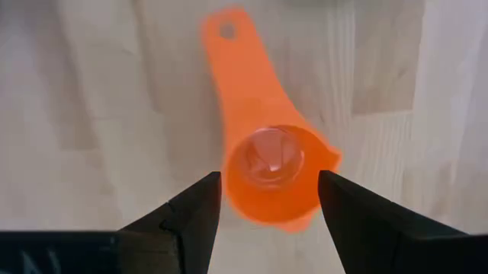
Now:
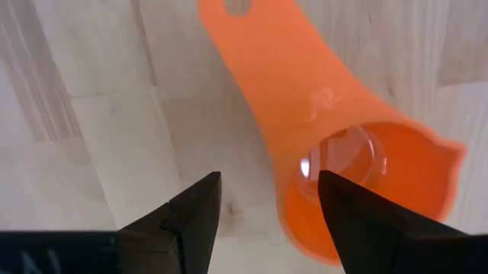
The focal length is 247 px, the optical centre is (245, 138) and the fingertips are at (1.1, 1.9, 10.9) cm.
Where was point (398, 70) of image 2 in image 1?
[325, 105]
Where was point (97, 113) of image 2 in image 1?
[113, 130]
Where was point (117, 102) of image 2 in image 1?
[128, 122]
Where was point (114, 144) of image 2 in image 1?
[124, 153]
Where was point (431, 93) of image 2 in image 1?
[348, 121]
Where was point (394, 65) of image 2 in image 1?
[323, 102]
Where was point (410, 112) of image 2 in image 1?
[335, 135]
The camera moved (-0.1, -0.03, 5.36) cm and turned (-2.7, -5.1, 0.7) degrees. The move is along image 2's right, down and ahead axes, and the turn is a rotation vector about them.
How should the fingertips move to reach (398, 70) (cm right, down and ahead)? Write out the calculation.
Same point in image 1: (325, 105)
Lens distortion: small
With the camera's turn undone = (325, 105) rotated by (2.7, 5.1, -0.7) degrees = (350, 91)
Disparity in x = 350 − 398 = -48 px
Pixels from centre = 350 − 245 = 105 px
Depth = (focal length × move right − pixels from centre × move ahead) ÷ disparity = (247 × (-0.1) − 105 × 5.36) ÷ (-48) = (-24.7 − 562.8) ÷ (-48) = -587.5 ÷ (-48) = 12.2 cm
Right of the camera = (x − centre x) × depth ÷ focal length = (398 − 245) × 12.2 ÷ 247 = 7.6 cm
Down from the camera = (y − centre y) × depth ÷ focal length = (70 − 138) × 12.2 ÷ 247 = -3.4 cm
Offset = (right, down, depth) − fingertips = (7.6, -3.4, 12.2) − (1.1, 1.9, 10.9) = (6.5, -5.3, 1.3) cm
Between the fingers? no
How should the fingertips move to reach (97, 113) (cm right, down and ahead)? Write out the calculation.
Same point in image 1: (113, 130)
Lens distortion: small
With the camera's turn undone = (113, 130) rotated by (2.7, 5.1, -0.7) degrees = (140, 120)
Disparity in x = 140 − 97 = 43 px
Pixels from centre = 140 − 245 = -105 px
Depth = (focal length × move right − pixels from centre × move ahead) ÷ disparity = (247 × (-0.1) − (-105) × 5.36) ÷ 43 = (-24.7 − (-562.8)) ÷ 43 = 538.1 ÷ 43 = 12.5 cm
Right of the camera = (x − centre x) × depth ÷ focal length = (97 − 245) × 12.5 ÷ 247 = -7.5 cm
Down from the camera = (y − centre y) × depth ÷ focal length = (113 − 138) × 12.5 ÷ 247 = -1.3 cm
Offset = (right, down, depth) − fingertips = (-7.5, -1.3, 12.5) − (1.1, 1.9, 10.9) = (-8.6, -3.2, 1.6) cm
Between the fingers? no
